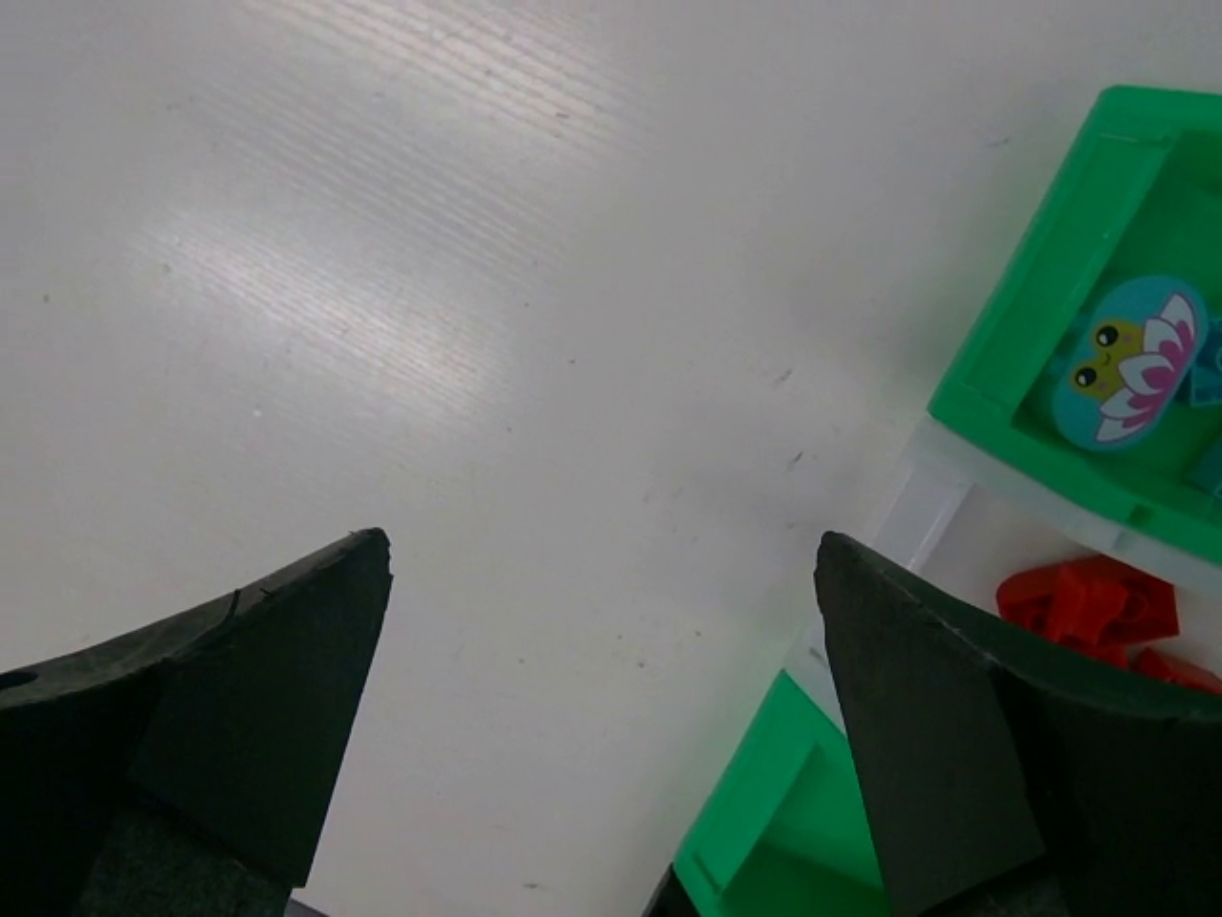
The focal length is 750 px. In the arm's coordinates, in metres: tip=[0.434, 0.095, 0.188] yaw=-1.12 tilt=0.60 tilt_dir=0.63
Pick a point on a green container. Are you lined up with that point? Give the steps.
Green container: at (1131, 209)
Going straight down, the gripper lands at: (667, 382)
Offset right in the image ≈ 0.149 m
Offset up in the image ≈ 0.067 m
Image right, in the arm's axes = (cos(yaw), sin(yaw)) = (cos(-1.12), sin(-1.12)) = (0.436, -0.900)
Image up, in the arm's axes = (-sin(yaw), cos(yaw)) = (0.900, 0.436)
Move = offset right × image right + offset up × image up = 0.149 × (0.436, -0.900) + 0.067 × (0.900, 0.436) = (0.125, -0.105) m
Target = tip + move = (0.434, 0.095) + (0.125, -0.105) = (0.559, -0.010) m
Length of the move = √(0.125² + (-0.105)²) = 0.163 m
Lined up (within 0.02 m)? 0.163 ≥ 0.02, so no
